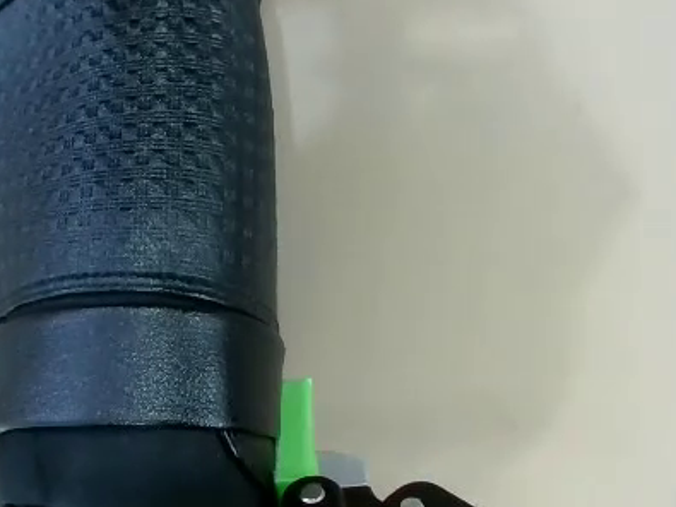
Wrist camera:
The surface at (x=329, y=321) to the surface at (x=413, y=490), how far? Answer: approx. 0.094 meters
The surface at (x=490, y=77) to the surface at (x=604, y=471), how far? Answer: approx. 0.164 meters
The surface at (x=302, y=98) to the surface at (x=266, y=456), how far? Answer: approx. 0.101 meters
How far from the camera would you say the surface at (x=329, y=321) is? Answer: approx. 0.197 meters
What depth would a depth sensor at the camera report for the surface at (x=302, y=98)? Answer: approx. 0.171 meters
